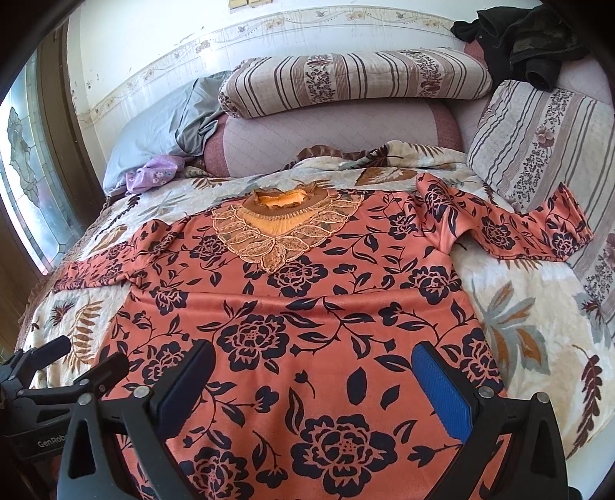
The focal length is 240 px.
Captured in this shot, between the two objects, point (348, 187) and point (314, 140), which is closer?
point (348, 187)

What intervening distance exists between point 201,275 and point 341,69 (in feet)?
1.766

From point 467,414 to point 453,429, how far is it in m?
0.012

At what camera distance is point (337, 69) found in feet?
1.313

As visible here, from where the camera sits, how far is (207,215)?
457 mm

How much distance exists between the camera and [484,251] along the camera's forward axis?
0.310 metres

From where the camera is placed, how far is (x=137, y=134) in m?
0.633

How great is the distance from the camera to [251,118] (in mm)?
572

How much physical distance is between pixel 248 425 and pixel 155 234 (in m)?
0.429

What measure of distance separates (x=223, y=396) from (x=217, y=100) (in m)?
0.892

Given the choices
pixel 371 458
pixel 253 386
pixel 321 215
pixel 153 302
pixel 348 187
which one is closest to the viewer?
pixel 371 458

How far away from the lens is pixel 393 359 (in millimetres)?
208

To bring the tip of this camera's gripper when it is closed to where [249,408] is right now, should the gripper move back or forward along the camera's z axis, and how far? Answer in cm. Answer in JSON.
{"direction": "forward", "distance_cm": 4.9}

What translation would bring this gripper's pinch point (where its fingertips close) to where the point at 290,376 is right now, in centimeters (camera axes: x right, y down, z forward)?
(-2.1, 6.1, 7.4)

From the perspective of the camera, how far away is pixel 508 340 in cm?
20.1

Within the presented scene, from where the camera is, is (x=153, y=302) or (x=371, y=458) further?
(x=153, y=302)

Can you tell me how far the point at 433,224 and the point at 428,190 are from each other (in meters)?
0.067

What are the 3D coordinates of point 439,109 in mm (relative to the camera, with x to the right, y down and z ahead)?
(385, -490, 513)

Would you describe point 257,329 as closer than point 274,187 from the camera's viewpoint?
Yes

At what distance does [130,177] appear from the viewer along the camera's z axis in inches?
23.85

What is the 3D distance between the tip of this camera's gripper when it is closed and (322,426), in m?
0.099

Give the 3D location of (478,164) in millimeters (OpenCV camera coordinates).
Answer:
(428, -274, 451)

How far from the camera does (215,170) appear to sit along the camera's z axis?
2.160ft

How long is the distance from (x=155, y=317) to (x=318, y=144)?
572 millimetres

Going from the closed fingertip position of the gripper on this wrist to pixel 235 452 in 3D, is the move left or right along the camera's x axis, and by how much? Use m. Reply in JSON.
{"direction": "left", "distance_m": 0.063}

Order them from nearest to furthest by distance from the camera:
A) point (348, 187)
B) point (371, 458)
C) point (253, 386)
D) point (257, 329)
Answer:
1. point (371, 458)
2. point (253, 386)
3. point (257, 329)
4. point (348, 187)

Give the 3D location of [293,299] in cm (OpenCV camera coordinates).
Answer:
(-2.2, 3.3, 27.0)
